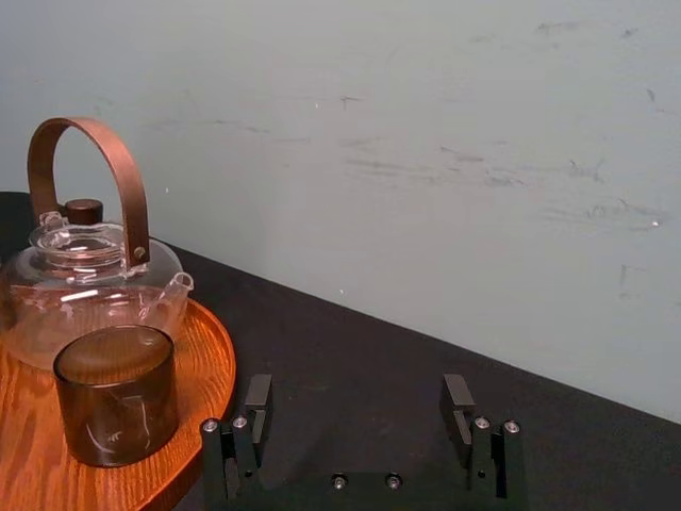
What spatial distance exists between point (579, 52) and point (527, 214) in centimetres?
13.2

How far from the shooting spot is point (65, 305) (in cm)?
30.9

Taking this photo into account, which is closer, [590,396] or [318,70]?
[590,396]

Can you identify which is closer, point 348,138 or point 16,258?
point 16,258

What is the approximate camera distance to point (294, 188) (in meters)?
0.489

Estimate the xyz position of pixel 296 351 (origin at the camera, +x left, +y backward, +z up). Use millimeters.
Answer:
(44, -399, -85)

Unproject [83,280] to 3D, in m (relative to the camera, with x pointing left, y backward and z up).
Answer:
(0.197, -0.315, -0.014)

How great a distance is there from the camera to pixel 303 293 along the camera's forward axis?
52.0 centimetres

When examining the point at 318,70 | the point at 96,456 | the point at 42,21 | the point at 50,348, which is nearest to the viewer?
the point at 96,456

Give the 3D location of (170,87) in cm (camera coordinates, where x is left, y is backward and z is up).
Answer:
(22.4, -54.3, 22.7)

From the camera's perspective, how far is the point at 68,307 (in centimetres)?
30.9

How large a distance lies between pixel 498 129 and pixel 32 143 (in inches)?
15.14

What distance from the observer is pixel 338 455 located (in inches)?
11.32

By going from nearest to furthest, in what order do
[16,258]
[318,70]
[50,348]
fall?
[50,348] < [16,258] < [318,70]

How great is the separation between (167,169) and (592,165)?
519 millimetres

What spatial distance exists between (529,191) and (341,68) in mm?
218

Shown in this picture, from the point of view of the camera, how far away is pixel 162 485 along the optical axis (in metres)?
0.234

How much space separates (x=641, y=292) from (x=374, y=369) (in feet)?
0.775

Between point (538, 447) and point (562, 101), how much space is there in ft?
0.893

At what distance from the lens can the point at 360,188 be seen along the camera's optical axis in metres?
0.447

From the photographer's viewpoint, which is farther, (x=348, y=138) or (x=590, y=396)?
(x=348, y=138)

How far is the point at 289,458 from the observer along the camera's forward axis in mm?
281

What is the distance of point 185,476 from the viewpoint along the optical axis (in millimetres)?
248
